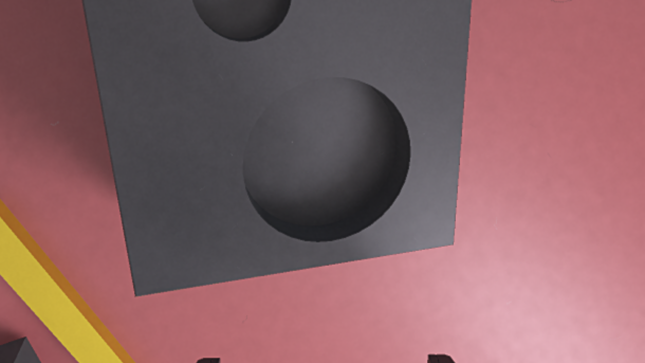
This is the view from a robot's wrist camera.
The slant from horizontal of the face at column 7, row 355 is 90 deg.
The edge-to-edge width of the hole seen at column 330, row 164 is 4.6 centimeters.
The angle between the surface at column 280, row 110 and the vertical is 90 deg.
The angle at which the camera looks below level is 63 deg.
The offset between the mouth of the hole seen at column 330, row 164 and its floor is 1.0 centimeters.
